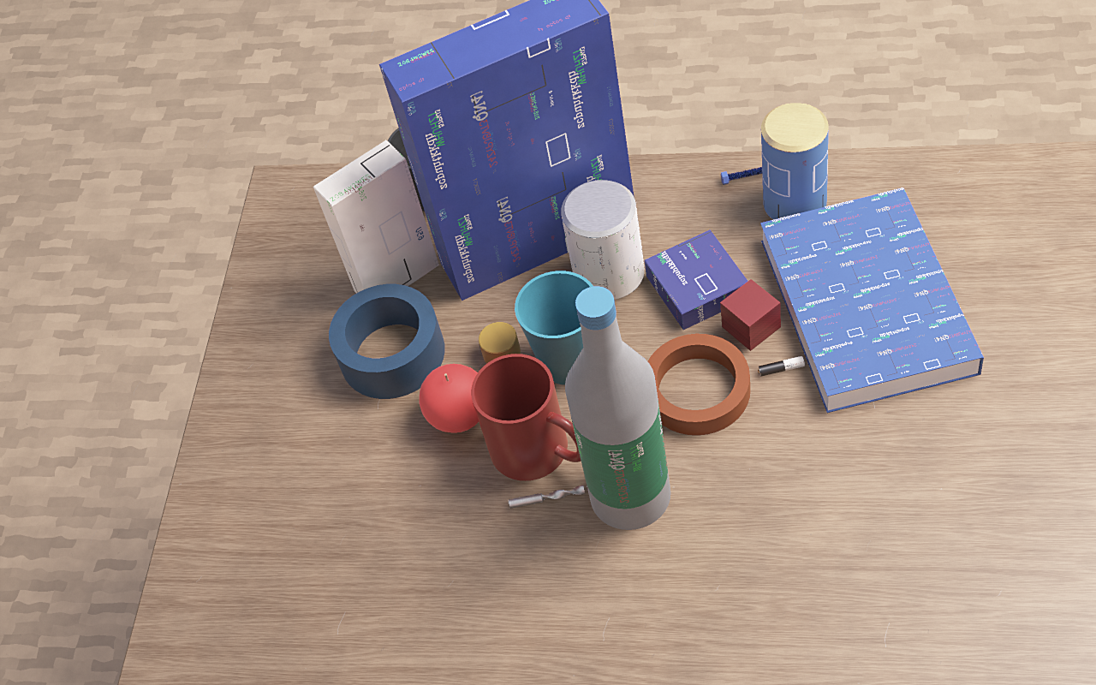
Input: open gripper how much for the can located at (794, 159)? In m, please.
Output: 0.06m
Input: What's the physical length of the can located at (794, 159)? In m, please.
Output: 0.11m
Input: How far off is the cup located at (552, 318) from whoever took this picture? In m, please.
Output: 1.49m
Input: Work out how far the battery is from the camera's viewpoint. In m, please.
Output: 1.45m
